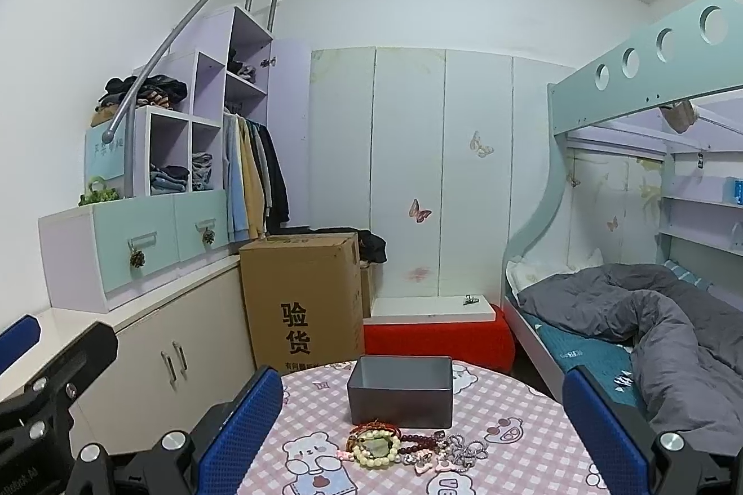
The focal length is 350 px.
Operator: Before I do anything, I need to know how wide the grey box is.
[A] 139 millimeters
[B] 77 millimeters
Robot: A
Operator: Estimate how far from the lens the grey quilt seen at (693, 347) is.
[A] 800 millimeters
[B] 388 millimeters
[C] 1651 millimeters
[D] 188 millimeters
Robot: A
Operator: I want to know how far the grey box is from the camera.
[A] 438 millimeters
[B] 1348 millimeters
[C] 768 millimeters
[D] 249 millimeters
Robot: A
